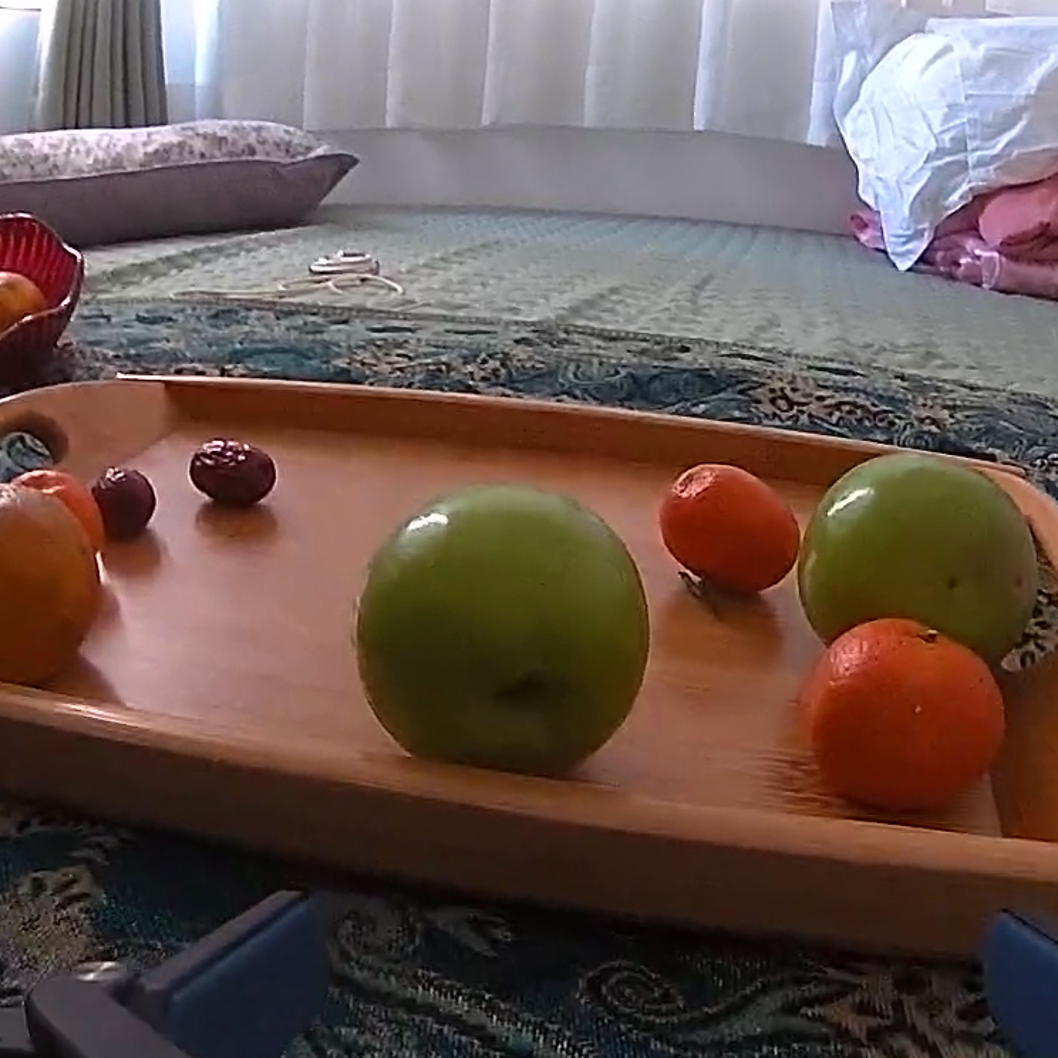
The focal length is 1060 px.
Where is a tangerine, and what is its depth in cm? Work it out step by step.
Location: (905, 714)
Edges: (809, 680), (992, 763)
Size in the image = √((992 − 809)² + (763 − 680)²) = 201 px
Actual size ≈ 4.0 cm
Depth = focal length × actual size ÷ size in the image = 1060 × 4.0 ÷ 201 = 21.1 cm
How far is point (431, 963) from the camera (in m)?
0.172
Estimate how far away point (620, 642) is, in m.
0.189
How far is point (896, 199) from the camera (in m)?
1.272
